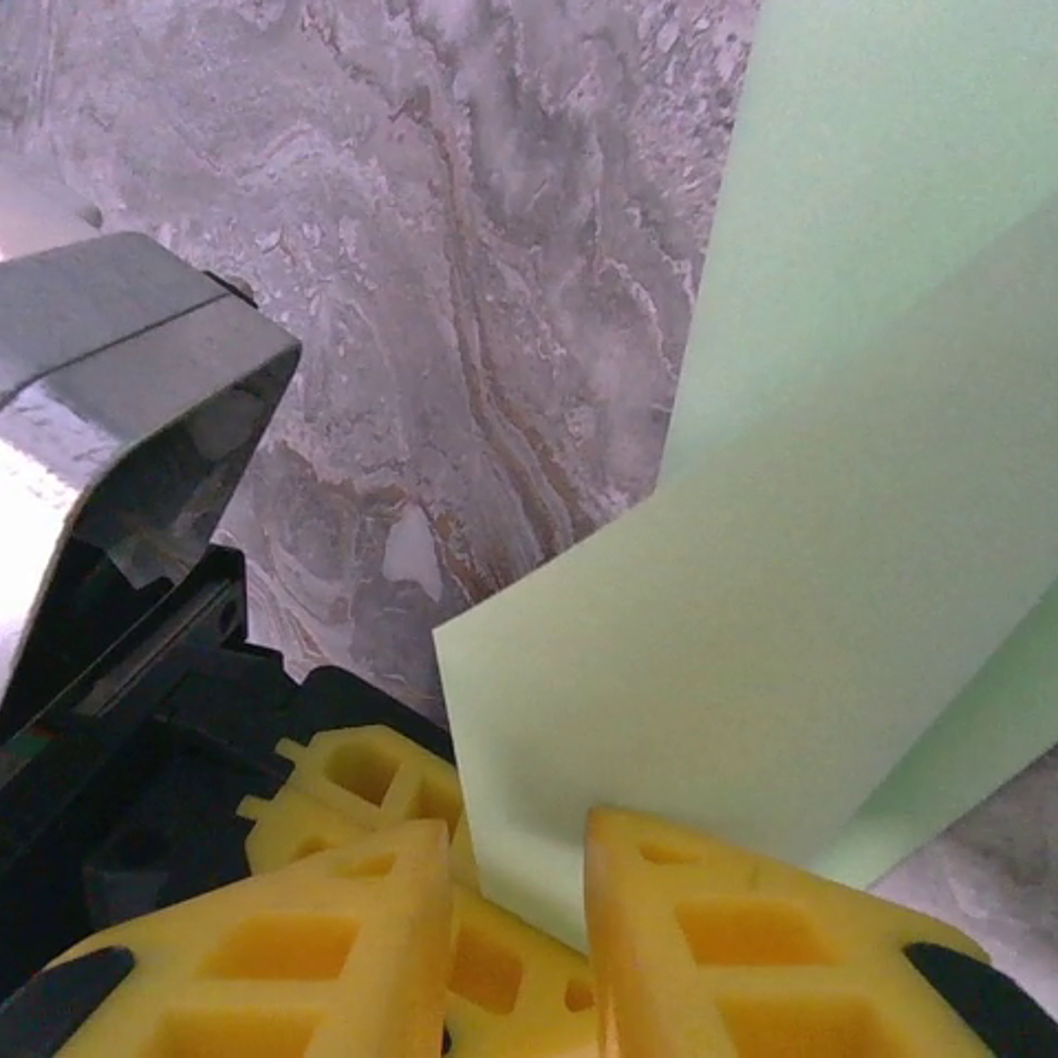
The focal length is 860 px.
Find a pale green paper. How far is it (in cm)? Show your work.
Location: (730, 662)
Endpoints: (788, 401), (980, 665)
Size in the image = sqrt((980 - 788)**2 + (665 - 401)**2) = 326 px
Physical size ~ 3.0 cm
Depth = focal length * physical size / size in the image = 860 * 3.0 / 326 = 7.9 cm
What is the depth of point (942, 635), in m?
0.078
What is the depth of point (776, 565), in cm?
7.9
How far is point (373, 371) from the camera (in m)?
0.188
